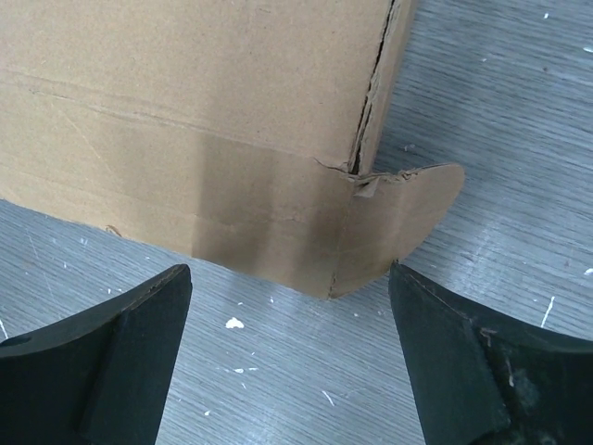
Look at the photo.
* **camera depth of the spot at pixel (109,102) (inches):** 5.1
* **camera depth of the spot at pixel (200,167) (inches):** 5.1
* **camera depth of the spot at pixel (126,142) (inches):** 5.3
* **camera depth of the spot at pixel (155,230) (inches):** 6.0
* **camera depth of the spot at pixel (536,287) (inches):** 6.4
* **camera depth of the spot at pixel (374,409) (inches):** 7.5
